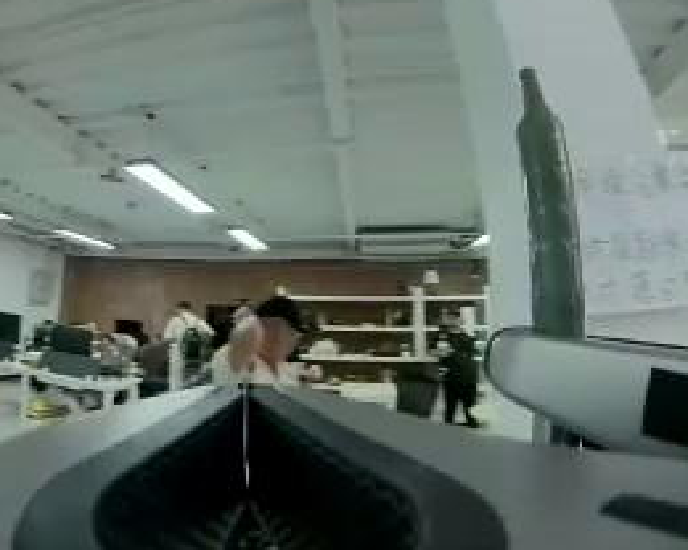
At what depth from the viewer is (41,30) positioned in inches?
51.61

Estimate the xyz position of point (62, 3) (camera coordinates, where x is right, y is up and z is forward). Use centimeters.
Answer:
(-119.5, 116.8, 118.7)

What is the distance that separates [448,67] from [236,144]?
164.1 cm

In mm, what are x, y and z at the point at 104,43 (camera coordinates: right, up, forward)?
(-1161, 1138, 1515)

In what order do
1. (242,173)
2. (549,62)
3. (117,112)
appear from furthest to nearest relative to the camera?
(242,173), (117,112), (549,62)

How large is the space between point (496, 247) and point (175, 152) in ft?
9.391

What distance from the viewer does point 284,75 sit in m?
1.998

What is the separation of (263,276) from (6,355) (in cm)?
312.6

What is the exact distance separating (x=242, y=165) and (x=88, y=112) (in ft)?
4.593

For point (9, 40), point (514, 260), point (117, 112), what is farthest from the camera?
point (117, 112)

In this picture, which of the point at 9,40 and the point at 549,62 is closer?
the point at 549,62

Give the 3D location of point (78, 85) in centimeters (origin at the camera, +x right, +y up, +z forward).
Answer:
(-155.2, 109.6, 182.8)

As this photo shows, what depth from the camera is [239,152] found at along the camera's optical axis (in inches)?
115.37

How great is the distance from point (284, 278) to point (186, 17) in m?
3.499

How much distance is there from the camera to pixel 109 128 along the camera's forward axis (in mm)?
2380

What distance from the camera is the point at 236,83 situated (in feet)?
6.691

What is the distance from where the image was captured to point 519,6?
1.727ft

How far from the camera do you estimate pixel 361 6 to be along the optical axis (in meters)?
1.532

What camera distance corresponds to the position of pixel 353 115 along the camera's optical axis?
2534 mm

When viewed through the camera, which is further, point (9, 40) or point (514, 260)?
point (9, 40)

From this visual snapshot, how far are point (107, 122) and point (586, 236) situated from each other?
111.93 inches

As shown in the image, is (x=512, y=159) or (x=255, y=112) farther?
(x=255, y=112)

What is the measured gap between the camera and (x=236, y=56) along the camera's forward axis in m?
1.790
